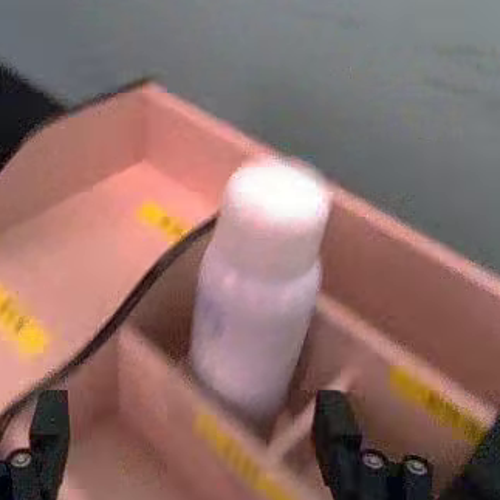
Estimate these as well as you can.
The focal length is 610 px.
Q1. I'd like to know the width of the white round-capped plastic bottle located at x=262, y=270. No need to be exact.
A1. 4 centimeters

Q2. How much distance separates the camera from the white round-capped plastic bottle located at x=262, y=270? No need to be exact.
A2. 20 centimeters

